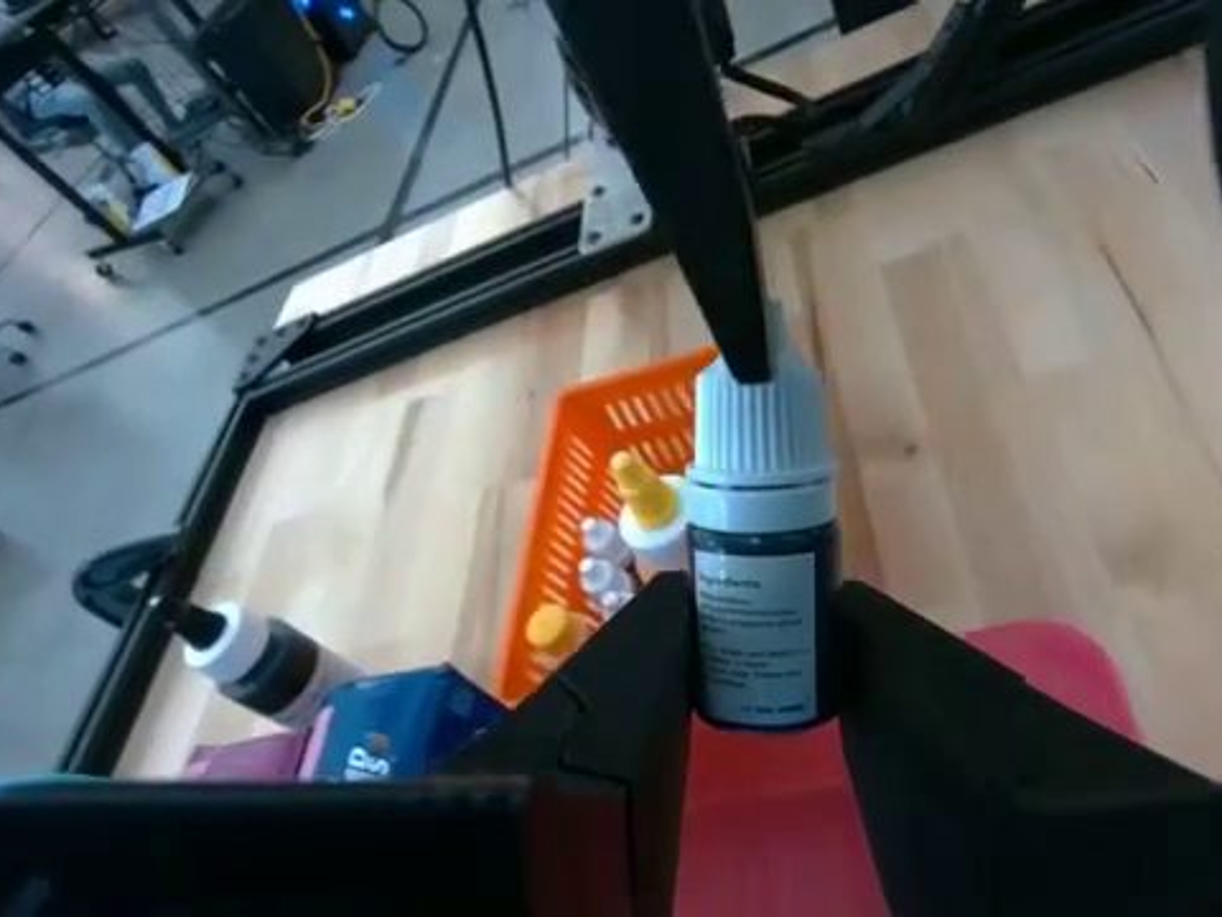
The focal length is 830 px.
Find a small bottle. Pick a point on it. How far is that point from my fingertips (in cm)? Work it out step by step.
Where the fingertips would meet: pixel (763, 611), depth ≈ 11.0 cm
Small bottle: pixel (276, 673), depth ≈ 31.6 cm
Ahead = object depth − fingertip depth = 31.6 − 11.0 = 20.6 cm
Right of the fingertips ≈ -16.8 cm
Down from the fingertips ≈ 6.1 cm
Distance = √(ahead² + right² + down²) = √(20.6² + (-16.8)² + 6.1²) = 27.3 cm
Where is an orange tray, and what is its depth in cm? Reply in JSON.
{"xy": [619, 411], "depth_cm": 37.2}
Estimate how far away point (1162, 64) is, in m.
0.428
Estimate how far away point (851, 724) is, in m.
0.095
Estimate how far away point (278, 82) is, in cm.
398.0
